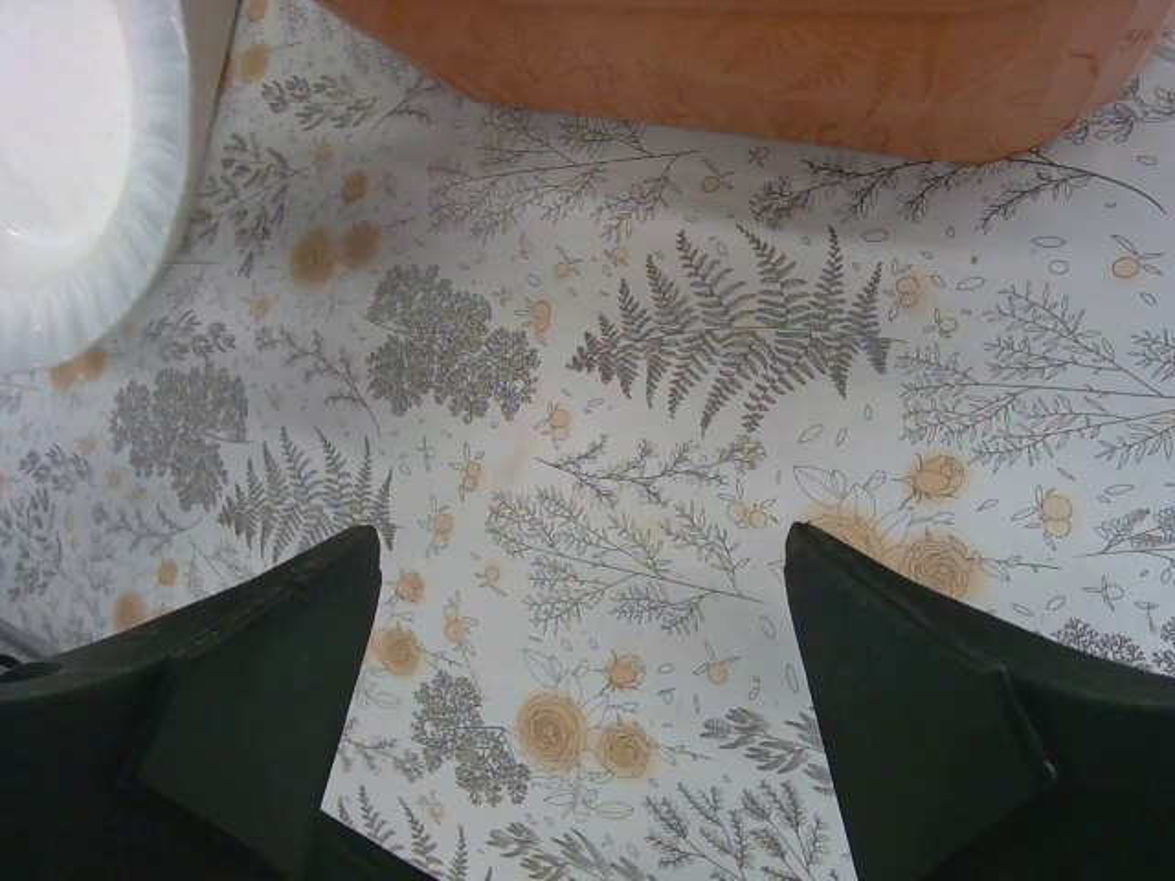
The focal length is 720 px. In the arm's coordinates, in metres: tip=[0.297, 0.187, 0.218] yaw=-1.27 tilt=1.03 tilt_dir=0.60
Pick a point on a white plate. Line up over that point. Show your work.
White plate: pixel (96, 142)
Going straight down, the gripper lands at: (782, 523)
Offset right in the picture ~ -0.179 m
Offset up in the picture ~ 0.128 m
Picture right, in the arm's axes = (cos(yaw), sin(yaw)) = (cos(-1.27), sin(-1.27)) = (0.296, -0.955)
Picture up, in the arm's axes = (-sin(yaw), cos(yaw)) = (0.955, 0.296)
Move = offset right * picture right + offset up * picture up = -0.179 * (0.296, -0.955) + 0.128 * (0.955, 0.296) = (0.069, 0.209) m
New position = tip + move = (0.297, 0.187) + (0.069, 0.209) = (0.366, 0.396) m
Distance to move = sqrt(0.069**2 + 0.209**2) = 0.220 m
Lined up to begin with (within 0.02 m)? 0.220 >= 0.02, so no
